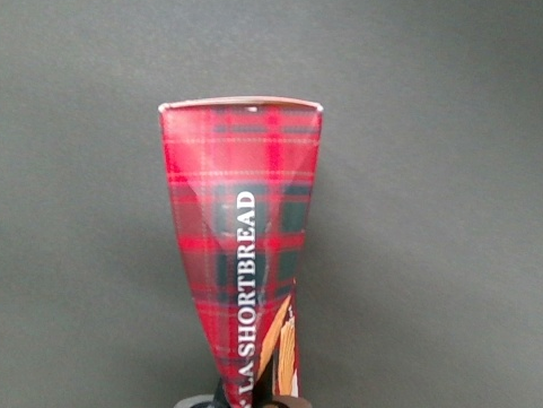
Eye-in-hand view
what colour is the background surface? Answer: The background is dark grey.
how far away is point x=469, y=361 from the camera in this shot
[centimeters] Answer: around 22.6 cm
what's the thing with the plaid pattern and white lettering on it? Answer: It's a shortbread box.
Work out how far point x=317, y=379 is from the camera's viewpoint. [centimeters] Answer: around 22.5 cm
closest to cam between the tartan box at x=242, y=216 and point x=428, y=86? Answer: the tartan box at x=242, y=216
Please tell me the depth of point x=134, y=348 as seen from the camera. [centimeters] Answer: around 22.2 cm
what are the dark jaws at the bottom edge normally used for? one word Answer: Gripping
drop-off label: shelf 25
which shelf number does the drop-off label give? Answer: The label says shelf 25.
